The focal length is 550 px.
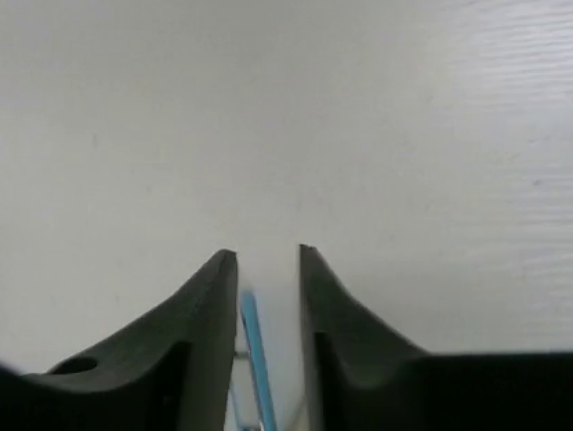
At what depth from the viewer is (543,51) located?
0.22 meters

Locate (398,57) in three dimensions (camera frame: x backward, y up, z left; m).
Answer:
(-0.235, 0.069, -0.049)

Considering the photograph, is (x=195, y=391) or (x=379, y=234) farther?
(x=379, y=234)

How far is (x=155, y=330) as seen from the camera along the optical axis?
90mm

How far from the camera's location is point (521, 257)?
0.740 ft

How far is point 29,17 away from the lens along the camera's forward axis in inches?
11.74

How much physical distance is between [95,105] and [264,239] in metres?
0.12

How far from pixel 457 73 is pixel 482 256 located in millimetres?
78

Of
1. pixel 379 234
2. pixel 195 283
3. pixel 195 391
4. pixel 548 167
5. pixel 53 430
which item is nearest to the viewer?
pixel 53 430

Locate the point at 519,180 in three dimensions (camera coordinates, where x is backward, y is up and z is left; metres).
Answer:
(-0.223, 0.015, -0.096)

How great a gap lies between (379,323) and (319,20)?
0.609 ft

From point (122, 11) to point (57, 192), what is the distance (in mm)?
104

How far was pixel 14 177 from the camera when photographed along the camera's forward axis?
1.013ft

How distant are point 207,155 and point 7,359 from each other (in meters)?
0.17

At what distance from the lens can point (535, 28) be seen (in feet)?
0.71

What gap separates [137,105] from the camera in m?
0.28

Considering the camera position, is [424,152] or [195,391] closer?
[195,391]

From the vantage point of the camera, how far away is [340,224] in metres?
0.25

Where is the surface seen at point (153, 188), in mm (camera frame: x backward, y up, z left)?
(-279, 14, 68)

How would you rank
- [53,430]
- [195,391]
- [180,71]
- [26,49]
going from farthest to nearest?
[26,49] > [180,71] > [195,391] > [53,430]

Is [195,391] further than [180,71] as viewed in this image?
No

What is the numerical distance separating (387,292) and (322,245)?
0.118 feet

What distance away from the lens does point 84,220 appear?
0.29 m
